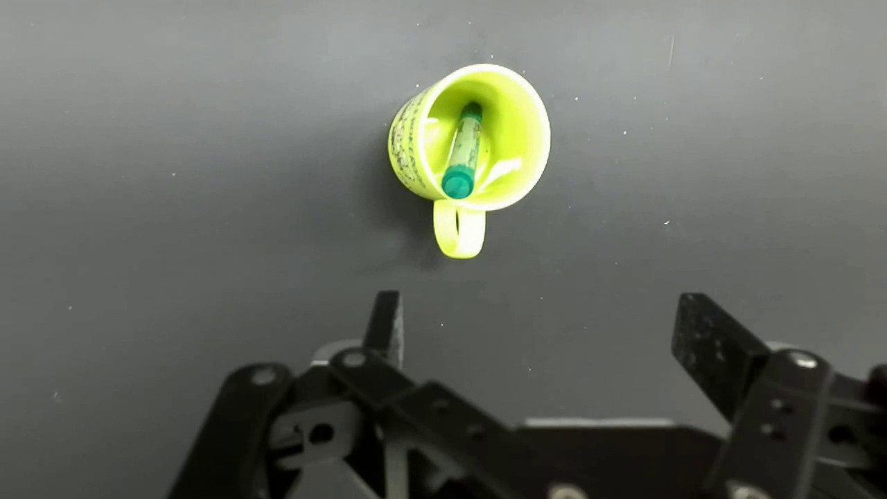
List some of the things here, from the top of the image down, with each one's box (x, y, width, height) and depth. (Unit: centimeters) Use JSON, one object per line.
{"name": "yellow mug", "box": [388, 64, 162, 195], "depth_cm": 35.6}
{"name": "green marker", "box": [441, 102, 41, 97], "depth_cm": 29.1}

